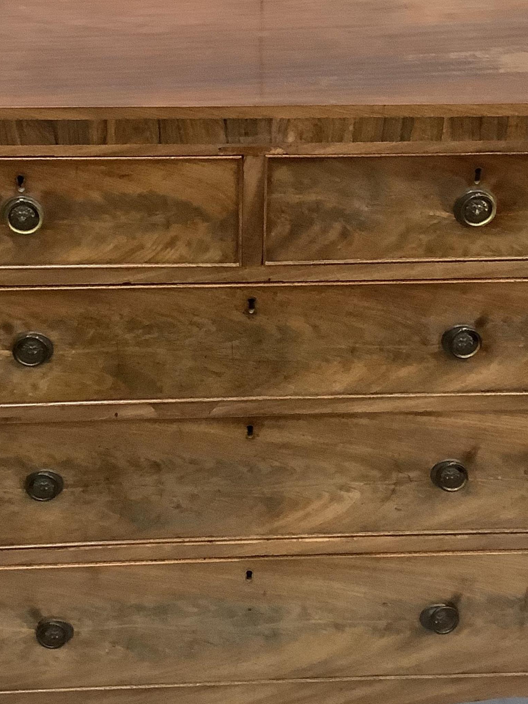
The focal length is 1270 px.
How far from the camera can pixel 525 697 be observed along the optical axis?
2.02m

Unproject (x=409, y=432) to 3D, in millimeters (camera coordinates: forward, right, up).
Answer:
(1673, 190, -105)

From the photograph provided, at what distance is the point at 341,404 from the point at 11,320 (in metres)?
0.43

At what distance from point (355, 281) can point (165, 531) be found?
1.46 feet

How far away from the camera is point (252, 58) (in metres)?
1.51

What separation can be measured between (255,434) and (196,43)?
51cm

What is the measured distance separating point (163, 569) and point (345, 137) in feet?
2.21

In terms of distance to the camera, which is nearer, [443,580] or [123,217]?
[123,217]

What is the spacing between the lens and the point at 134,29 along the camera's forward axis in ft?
5.18

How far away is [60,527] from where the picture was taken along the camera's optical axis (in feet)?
5.61

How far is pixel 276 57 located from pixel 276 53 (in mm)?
13

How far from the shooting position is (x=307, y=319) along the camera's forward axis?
1.56 metres

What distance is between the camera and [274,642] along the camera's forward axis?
182 centimetres

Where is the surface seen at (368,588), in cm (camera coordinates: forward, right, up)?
(179, 14, -33)

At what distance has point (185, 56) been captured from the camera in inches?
59.4

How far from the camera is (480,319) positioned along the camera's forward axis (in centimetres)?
158

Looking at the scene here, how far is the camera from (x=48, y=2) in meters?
1.65

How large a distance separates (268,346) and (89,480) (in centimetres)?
31

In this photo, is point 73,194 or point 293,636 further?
point 293,636

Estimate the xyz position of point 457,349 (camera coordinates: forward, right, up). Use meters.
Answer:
(1.58, 0.24, 0.00)
